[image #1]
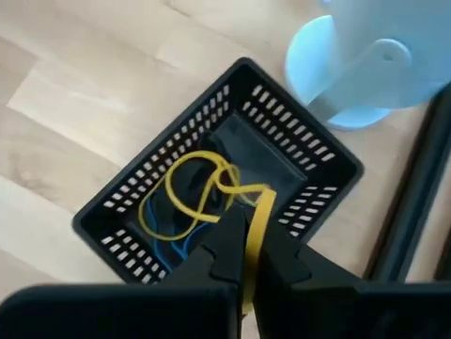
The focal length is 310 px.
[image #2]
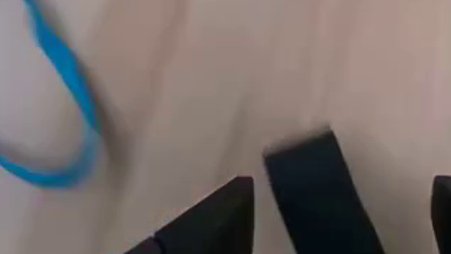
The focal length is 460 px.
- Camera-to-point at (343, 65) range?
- Roughly 12.7 centimetres.
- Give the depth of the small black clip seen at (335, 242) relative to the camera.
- Looks like 11.0 centimetres.
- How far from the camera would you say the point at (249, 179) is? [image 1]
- 24.6 centimetres, roughly.
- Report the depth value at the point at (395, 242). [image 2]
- Approximately 12.1 centimetres.
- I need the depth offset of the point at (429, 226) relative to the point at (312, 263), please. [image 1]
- The point at (429, 226) sits 19.5 centimetres further back.
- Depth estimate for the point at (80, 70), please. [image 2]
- Its depth is about 14.5 centimetres.
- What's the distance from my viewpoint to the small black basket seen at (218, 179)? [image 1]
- The depth is 21.2 centimetres.
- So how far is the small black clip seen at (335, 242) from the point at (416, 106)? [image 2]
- That's roughly 4.4 centimetres.
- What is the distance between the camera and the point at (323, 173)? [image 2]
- The camera is 11.2 centimetres from the point at (323, 173).
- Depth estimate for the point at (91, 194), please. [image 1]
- The camera is 23.2 centimetres from the point at (91, 194).
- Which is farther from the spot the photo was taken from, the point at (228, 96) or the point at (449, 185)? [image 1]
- The point at (449, 185) is farther.
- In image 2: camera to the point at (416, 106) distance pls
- Somewhere near 12.2 centimetres.
